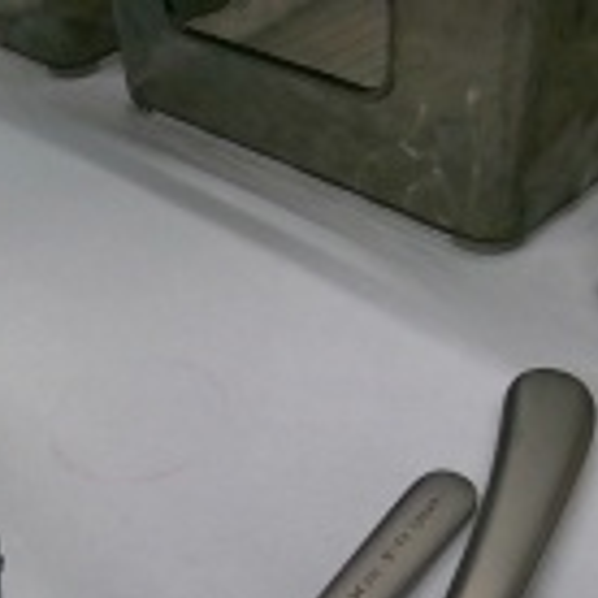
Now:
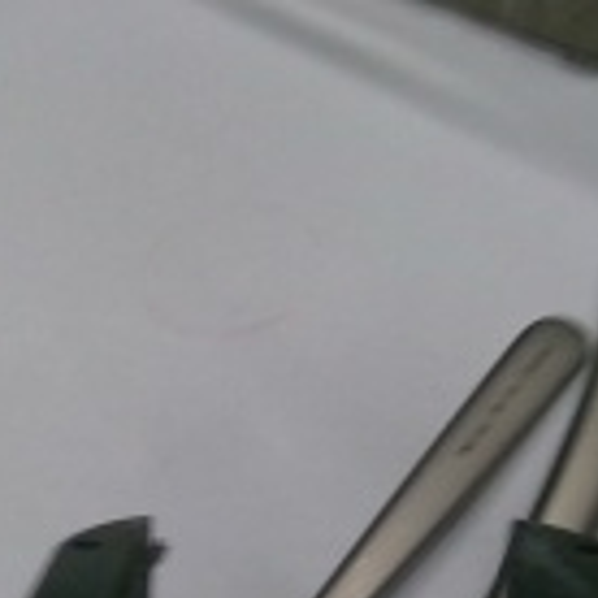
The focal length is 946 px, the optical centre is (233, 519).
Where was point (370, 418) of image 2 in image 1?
[267, 562]
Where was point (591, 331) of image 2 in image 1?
[478, 483]
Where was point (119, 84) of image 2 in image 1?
[46, 248]
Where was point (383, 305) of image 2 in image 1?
[284, 455]
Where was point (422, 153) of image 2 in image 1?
[325, 319]
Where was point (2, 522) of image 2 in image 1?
out of view
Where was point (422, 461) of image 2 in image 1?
out of view
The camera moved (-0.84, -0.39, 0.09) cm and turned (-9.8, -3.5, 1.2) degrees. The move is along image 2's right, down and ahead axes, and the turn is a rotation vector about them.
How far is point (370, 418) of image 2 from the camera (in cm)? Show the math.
Match in image 1: (267, 562)
Lens distortion: small
With the camera's turn undone = (267, 562) rotated by (9.8, 3.5, -1.2) degrees = (325, 398)
Disparity in x = 325 - 370 = -45 px
Pixels from centre = 325 - 233 = 92 px
Depth = (focal length * move right - pixels from centre * move ahead) / disparity = (946 * (-0.84) - 92 * 0.09) / (-45) = (-794.64 - 8.28) / (-45) = -802.92 / (-45) = 17.8 cm
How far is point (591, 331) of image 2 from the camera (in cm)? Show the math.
Match in image 1: (478, 483)
Lens distortion: small
With the camera's turn undone = (478, 483) rotated by (9.8, 3.5, -1.2) degrees = (545, 310)
Disparity in x = 545 - 591 = -46 px
Pixels from centre = 545 - 233 = 312 px
Depth = (focal length * move right - pixels from centre * move ahead) / disparity = (946 * (-0.84) - 312 * 0.09) / (-46) = (-794.64 - 28.08) / (-46) = -822.72 / (-46) = 17.9 cm
